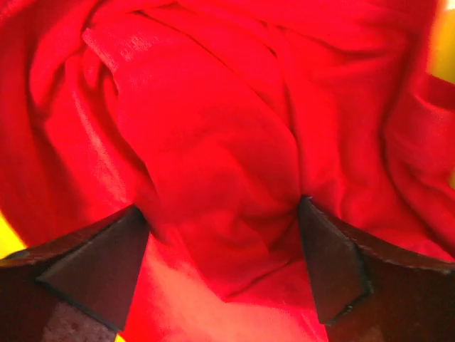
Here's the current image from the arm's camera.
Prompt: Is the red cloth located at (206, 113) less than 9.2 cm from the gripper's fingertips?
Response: yes

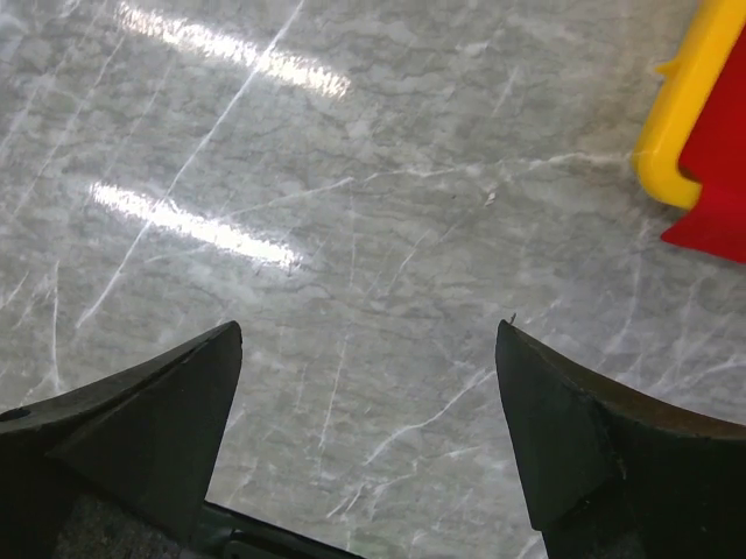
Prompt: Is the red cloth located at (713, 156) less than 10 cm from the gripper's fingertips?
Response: no

